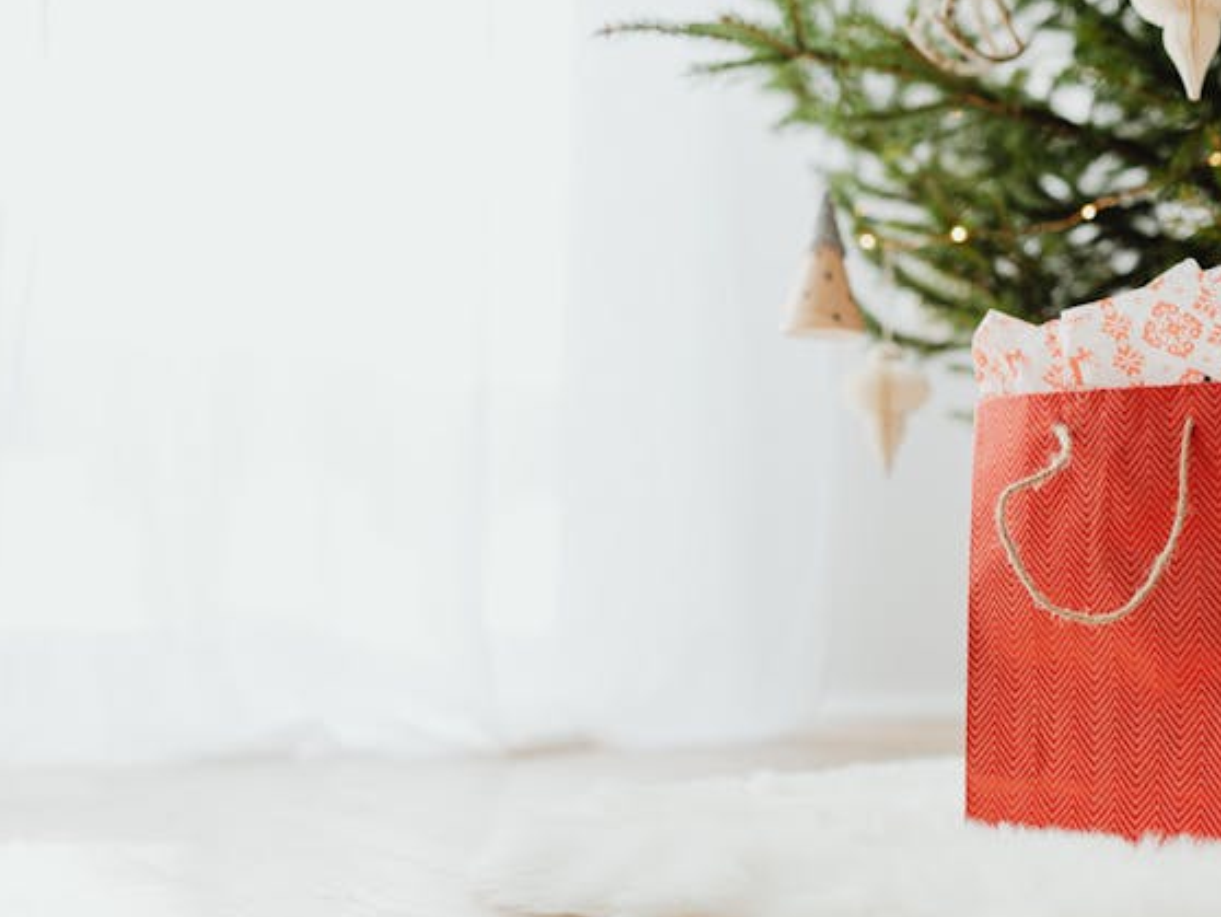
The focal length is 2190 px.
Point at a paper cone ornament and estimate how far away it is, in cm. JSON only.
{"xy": [823, 287], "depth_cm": 168.3}
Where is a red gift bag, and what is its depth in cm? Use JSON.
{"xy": [1163, 618], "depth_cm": 119.9}
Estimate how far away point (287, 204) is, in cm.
188.7
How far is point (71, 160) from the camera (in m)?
1.77
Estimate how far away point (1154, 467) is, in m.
1.21
